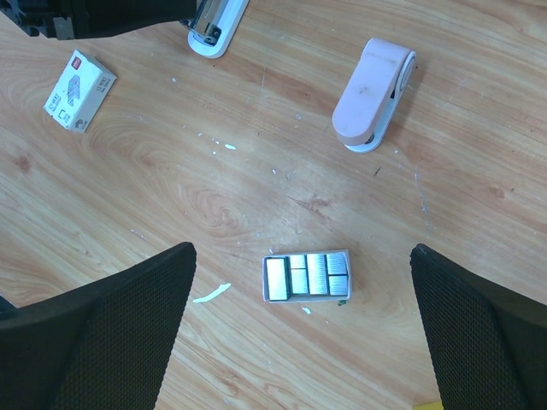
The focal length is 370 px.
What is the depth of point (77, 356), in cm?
7.7
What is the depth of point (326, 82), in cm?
24.3
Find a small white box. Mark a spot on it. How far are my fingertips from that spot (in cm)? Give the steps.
Where the fingertips would meet: at (301, 251), depth ≈ 14.9 cm
Small white box: at (86, 79), depth ≈ 27.5 cm
Ahead = object depth - fingertip depth = 27.5 - 14.9 = 12.6 cm
Right of the fingertips ≈ -16.7 cm
Down from the fingertips ≈ -11.3 cm
Total distance = sqrt(ahead^2 + right^2 + down^2) = sqrt(12.6^2 + (-16.7)^2 + (-11.3)^2) = 23.8 cm
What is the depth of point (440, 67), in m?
0.22
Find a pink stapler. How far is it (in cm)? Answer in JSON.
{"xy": [368, 102], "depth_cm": 19.7}
